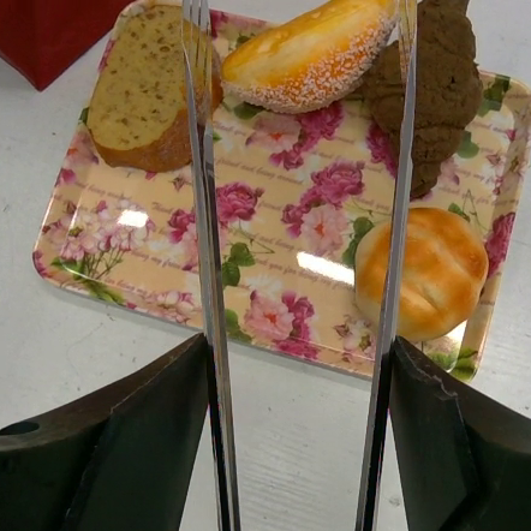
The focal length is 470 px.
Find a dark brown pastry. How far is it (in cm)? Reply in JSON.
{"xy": [439, 83], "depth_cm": 27.1}
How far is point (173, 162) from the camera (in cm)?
31.6
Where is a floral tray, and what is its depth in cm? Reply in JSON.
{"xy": [282, 258], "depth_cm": 31.0}
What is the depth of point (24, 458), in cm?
5.6
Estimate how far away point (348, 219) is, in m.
0.311
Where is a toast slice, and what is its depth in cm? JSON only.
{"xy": [138, 102], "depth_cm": 30.8}
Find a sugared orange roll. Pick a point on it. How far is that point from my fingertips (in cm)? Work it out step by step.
Where the fingertips would meet: at (298, 347), depth ≈ 14.9 cm
Sugared orange roll: at (308, 53), depth ≈ 26.6 cm
Forward = object depth − fingertip depth = 26.6 − 14.9 = 11.7 cm
Right of the fingertips ≈ 0.0 cm
Down from the fingertips ≈ -15.4 cm
Straight-line distance = √(forward² + right² + down²) = √(11.7² + 0.0² + (-15.4)²) = 19.3 cm
